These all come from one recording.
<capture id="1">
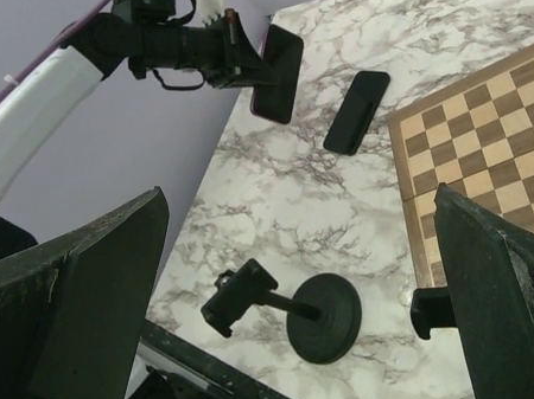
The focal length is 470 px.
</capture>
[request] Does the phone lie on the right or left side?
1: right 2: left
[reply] 1
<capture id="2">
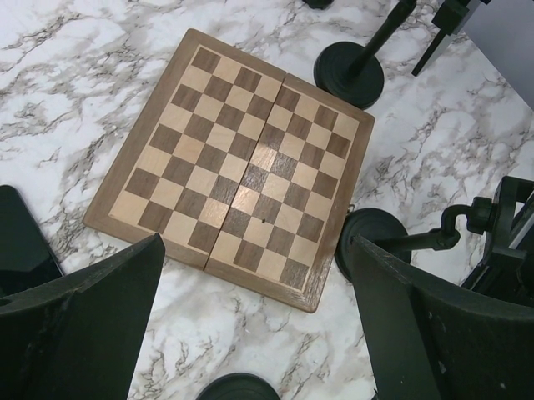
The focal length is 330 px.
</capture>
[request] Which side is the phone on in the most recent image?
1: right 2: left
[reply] 2
